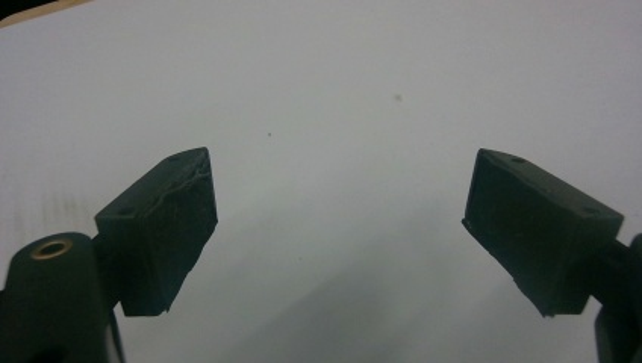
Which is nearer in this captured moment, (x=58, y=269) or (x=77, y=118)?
(x=58, y=269)

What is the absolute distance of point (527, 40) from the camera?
0.735 ft

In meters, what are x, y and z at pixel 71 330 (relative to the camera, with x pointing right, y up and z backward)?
(-0.038, -0.023, -0.050)

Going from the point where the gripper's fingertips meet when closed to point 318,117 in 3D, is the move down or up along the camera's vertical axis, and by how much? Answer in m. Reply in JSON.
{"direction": "up", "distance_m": 0.033}

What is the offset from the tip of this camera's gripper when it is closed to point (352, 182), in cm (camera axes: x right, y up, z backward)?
(1.0, -0.5, -5.5)

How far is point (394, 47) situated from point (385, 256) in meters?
0.160

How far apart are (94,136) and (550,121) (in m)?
0.266

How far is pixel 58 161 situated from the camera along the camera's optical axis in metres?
0.194

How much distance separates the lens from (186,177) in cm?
8.5

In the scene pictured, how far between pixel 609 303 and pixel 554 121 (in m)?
0.141

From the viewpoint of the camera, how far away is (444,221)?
0.474 ft

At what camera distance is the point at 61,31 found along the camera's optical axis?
30.5cm

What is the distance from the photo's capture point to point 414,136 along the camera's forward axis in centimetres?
17.7

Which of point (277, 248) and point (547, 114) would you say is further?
point (547, 114)

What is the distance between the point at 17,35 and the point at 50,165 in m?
0.211

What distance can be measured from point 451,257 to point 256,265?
8.2cm

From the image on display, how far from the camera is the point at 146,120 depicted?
208 mm

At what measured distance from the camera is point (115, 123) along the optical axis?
210 millimetres

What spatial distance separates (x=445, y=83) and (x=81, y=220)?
8.54 inches

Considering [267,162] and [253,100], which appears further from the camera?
[253,100]

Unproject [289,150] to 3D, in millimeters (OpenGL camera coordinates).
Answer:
(-17, 17, -180)

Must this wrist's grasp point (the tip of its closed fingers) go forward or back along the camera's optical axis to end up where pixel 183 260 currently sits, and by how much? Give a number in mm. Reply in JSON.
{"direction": "back", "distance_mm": 26}

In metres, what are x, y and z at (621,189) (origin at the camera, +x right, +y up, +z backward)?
(0.134, -0.004, -0.146)

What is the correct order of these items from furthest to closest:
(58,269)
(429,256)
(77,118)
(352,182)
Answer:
1. (77,118)
2. (352,182)
3. (429,256)
4. (58,269)

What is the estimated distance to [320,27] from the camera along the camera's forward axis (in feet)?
0.848

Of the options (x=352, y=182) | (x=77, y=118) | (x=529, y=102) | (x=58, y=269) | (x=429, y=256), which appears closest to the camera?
(x=58, y=269)

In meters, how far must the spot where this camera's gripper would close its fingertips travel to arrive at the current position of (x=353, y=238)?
0.048
